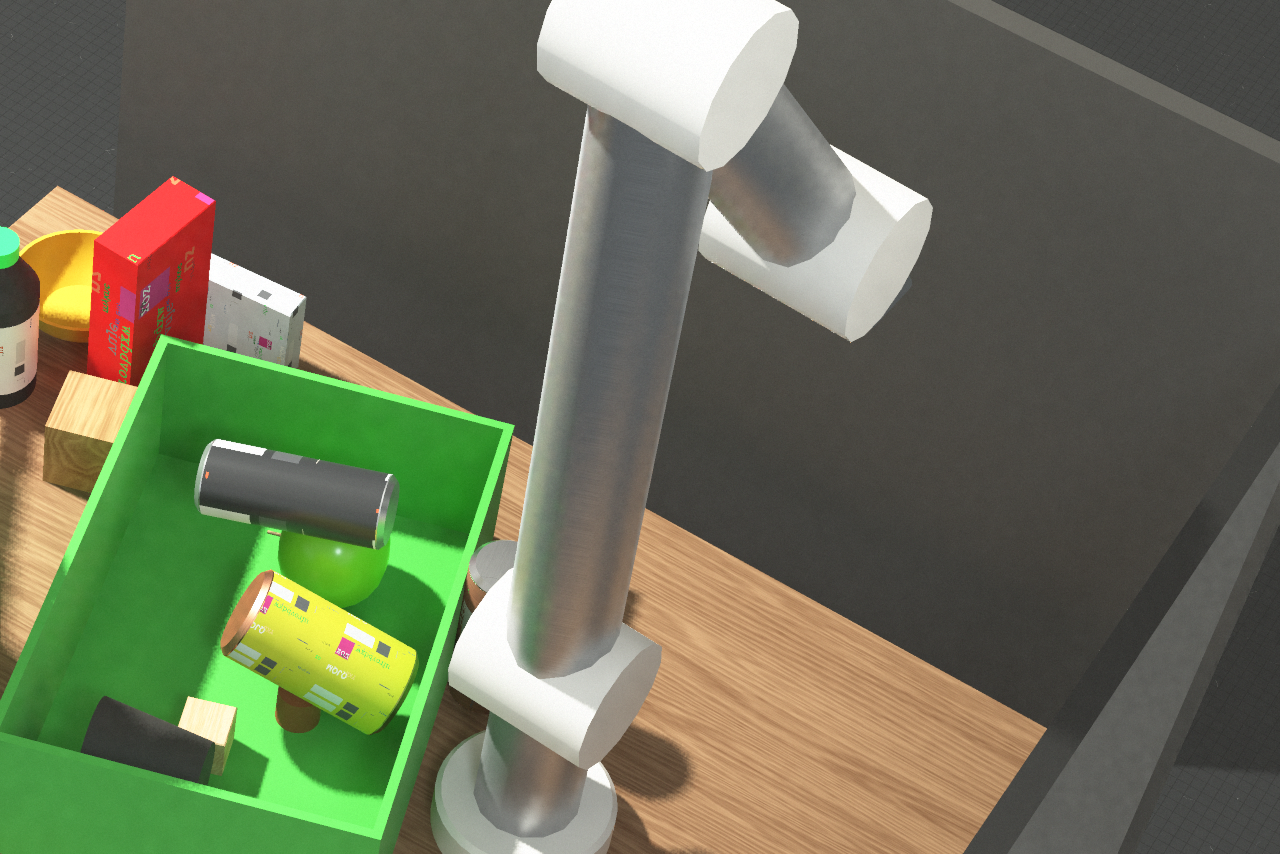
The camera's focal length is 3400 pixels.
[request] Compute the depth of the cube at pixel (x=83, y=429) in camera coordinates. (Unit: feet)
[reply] 8.0 ft.
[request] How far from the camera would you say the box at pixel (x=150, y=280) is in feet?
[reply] Approximately 7.9 ft.
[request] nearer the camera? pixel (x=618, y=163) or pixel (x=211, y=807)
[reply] Pixel (x=618, y=163) is nearer.
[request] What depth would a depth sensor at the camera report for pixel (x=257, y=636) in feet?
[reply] Roughly 7.4 ft from the viewpoint.
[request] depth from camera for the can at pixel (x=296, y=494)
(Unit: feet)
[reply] Roughly 7.6 ft.
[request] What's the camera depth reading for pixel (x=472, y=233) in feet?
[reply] Its depth is about 8.6 ft.
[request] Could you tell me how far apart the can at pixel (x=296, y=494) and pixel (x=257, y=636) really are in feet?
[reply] Roughly 0.4 ft.
